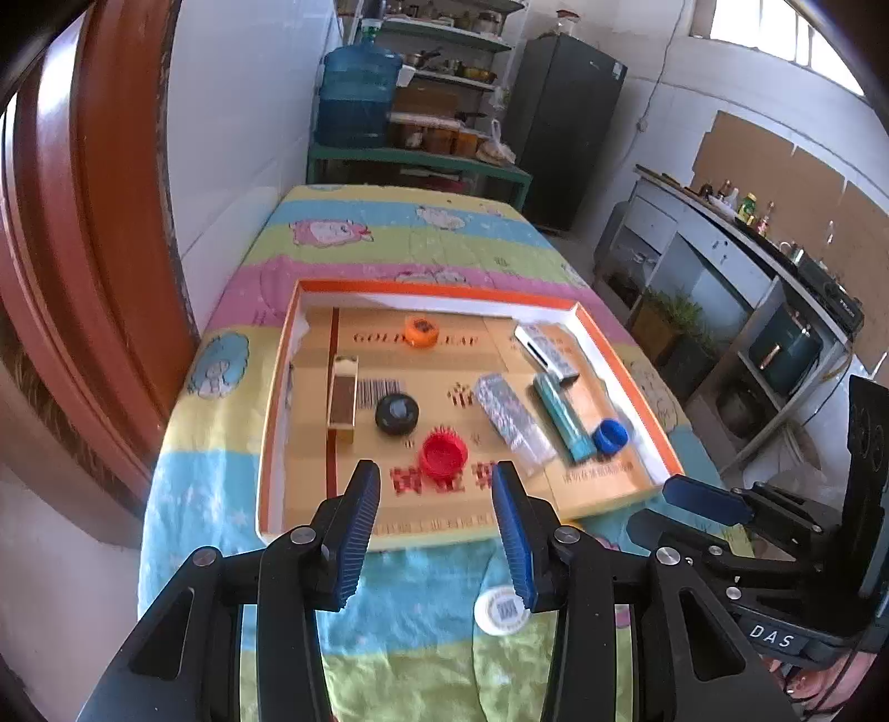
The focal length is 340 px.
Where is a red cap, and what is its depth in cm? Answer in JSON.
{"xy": [443, 452], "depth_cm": 22.7}
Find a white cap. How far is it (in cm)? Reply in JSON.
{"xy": [501, 612], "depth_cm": 15.3}
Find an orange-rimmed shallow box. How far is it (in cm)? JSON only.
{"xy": [306, 462], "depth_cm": 20.4}
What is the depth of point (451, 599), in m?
0.165
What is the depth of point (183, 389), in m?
0.221
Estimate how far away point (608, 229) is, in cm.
172.2
